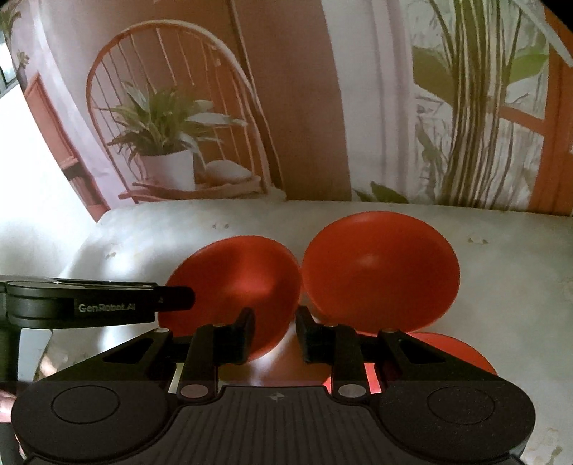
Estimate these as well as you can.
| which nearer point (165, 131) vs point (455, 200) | point (455, 200) |
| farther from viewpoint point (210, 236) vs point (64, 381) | point (210, 236) |
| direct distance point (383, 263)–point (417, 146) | 18.5cm |
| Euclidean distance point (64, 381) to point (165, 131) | 45.8cm |
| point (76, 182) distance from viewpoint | 63.6cm |
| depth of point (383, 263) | 22.1cm |
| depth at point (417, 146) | 29.3cm |
